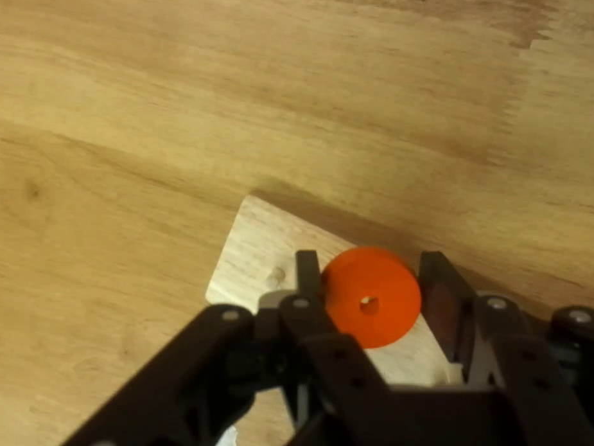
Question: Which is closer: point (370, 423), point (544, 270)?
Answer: Point (370, 423).

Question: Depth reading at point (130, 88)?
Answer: ~0.216 meters.

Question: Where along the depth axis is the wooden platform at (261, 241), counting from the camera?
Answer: ~0.206 meters.

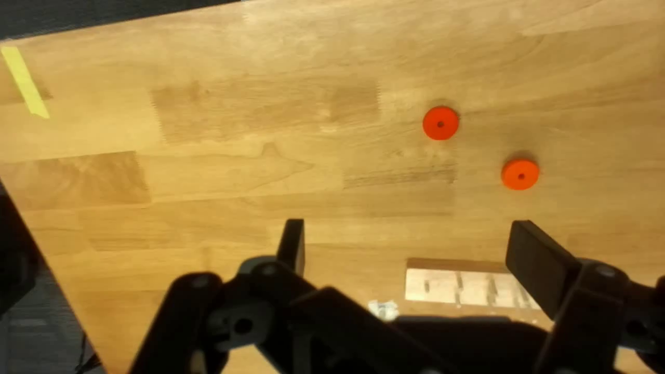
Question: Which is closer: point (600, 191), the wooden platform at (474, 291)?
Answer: Point (600, 191).

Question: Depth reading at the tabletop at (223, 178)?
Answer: ~0.495 meters.

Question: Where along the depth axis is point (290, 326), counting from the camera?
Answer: ~0.098 meters.

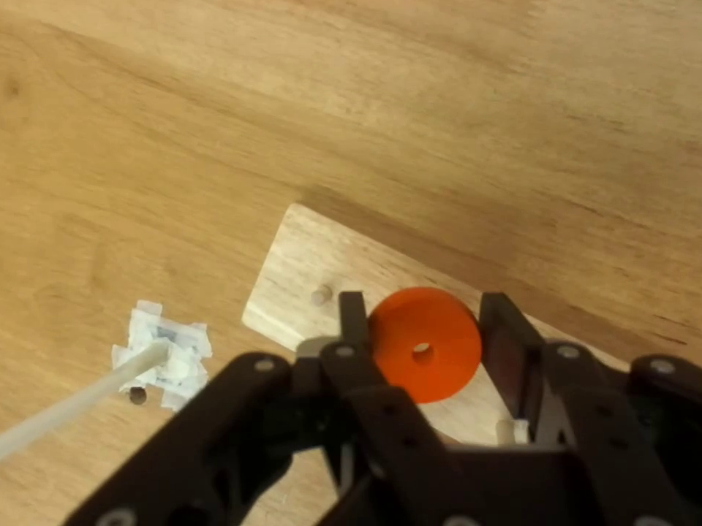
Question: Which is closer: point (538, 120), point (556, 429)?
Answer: Point (556, 429).

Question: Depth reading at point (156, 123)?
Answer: ~0.226 meters.

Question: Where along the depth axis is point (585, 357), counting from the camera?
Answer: ~0.127 meters.

